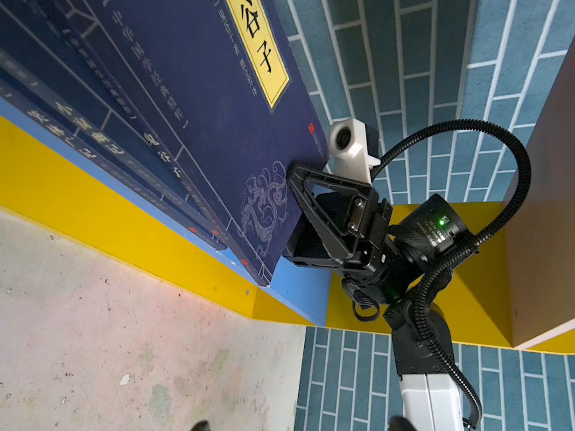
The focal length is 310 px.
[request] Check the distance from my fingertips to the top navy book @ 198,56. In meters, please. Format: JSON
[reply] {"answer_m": 0.146}
